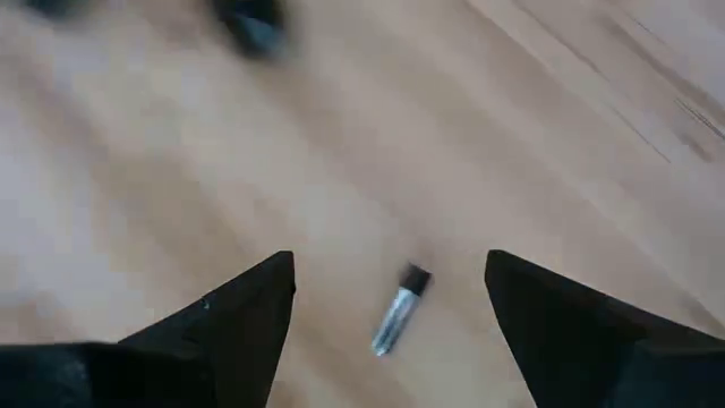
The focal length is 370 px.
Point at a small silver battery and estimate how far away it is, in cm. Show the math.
Pixel: (395, 308)
Opposite edges: (379, 355), (420, 268)
Apparent size = √((420 − 379)² + (355 − 268)²) = 96 px
Actual size ≈ 5.2 cm
Distance = focal length × actual size ÷ apparent size = 370 × 5.2 ÷ 96 = 20.0 cm
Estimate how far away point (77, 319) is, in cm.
20.1
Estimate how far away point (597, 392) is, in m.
0.07
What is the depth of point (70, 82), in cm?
22.0
